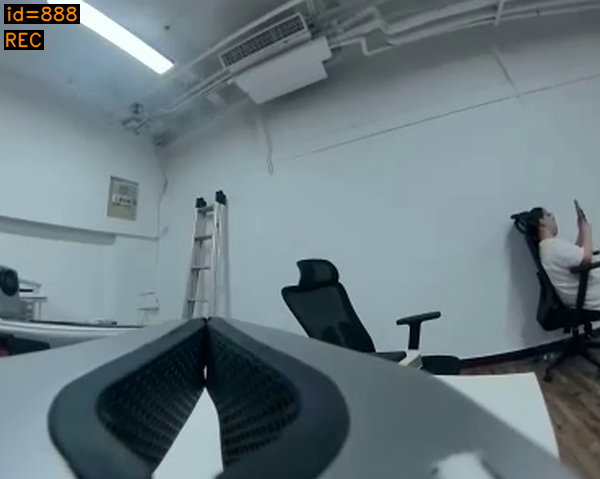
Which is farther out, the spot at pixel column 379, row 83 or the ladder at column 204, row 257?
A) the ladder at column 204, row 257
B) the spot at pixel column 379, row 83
A
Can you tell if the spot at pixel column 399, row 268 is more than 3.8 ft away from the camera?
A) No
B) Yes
B
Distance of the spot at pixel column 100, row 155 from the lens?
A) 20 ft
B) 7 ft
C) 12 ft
B
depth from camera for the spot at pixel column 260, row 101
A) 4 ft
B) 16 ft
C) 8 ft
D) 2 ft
C
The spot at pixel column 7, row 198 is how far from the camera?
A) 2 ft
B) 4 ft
B
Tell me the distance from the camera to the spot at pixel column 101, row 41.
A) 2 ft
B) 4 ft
B
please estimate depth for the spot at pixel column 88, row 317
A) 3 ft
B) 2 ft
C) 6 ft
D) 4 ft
C
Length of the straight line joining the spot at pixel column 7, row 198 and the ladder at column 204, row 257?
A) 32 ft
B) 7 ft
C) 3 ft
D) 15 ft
B
